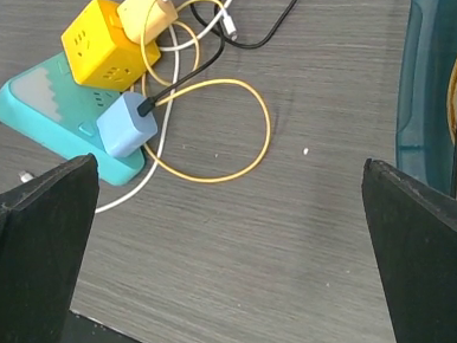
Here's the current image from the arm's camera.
Which side of centre would the yellow socket cube at <105, 60> appear on in a copy of this photo wrongly mirrored left-to-right twice, left or right? -> left
To approach the pale yellow plug from its side facing toward the gripper, should you come in from the right or left, in the camera's view? -> right
Do you agree or disagree: the gripper isn't to the right of the pale yellow plug in the wrist camera image. -> disagree
